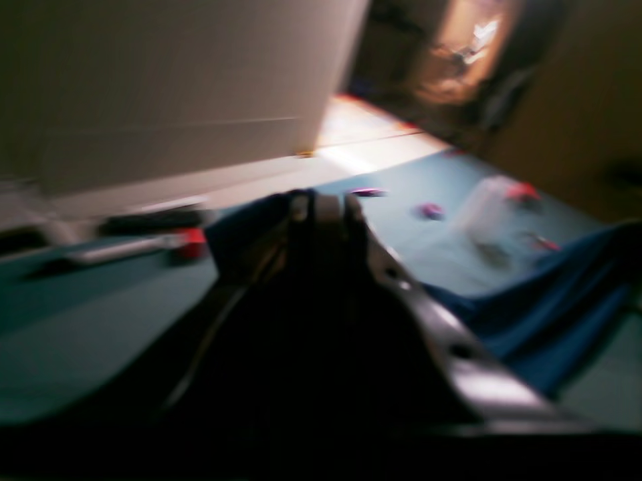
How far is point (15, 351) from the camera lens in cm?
33.9

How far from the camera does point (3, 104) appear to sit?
0.422 metres

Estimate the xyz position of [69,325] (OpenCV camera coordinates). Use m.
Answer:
(-0.261, 0.088, 0.374)

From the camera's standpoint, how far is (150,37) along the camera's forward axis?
19.65 inches

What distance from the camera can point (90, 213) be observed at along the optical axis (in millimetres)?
514

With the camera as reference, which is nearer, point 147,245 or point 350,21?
point 147,245

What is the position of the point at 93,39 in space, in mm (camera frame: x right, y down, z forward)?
(-284, -252, 451)

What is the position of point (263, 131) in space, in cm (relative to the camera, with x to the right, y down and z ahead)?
(-11.7, -22.2, 74.1)

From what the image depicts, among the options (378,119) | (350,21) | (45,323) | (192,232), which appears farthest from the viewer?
(378,119)

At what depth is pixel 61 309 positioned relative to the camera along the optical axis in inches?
15.16

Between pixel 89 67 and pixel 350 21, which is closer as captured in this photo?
pixel 89 67

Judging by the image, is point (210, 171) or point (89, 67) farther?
point (210, 171)

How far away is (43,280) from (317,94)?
0.614 m

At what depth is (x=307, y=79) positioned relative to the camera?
29.47 inches

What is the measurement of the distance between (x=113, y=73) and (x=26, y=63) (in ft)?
0.320

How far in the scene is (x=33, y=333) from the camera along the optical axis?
1.173ft

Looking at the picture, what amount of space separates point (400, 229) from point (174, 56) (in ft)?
1.600

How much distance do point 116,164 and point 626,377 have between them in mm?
846

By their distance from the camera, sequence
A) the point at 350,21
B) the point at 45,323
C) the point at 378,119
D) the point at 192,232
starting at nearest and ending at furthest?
the point at 45,323 → the point at 192,232 → the point at 350,21 → the point at 378,119

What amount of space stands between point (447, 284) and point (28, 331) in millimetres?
570

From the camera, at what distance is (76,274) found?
0.425 metres

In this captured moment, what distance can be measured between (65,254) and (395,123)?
3.805 ft

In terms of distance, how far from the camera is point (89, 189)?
550 millimetres
